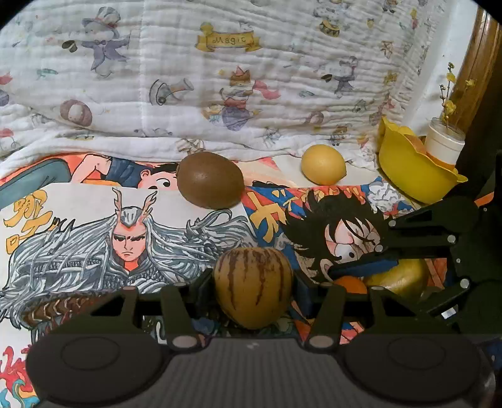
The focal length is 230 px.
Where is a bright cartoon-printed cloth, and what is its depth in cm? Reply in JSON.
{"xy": [94, 200], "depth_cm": 17.4}
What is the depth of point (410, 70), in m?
0.320
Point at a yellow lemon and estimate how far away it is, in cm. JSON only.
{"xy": [323, 164], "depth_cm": 28.8}
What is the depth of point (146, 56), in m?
0.164
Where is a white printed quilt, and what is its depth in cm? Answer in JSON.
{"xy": [251, 78], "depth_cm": 23.1}
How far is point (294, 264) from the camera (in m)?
0.199
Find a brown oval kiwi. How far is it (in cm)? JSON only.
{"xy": [209, 180], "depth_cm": 19.7}
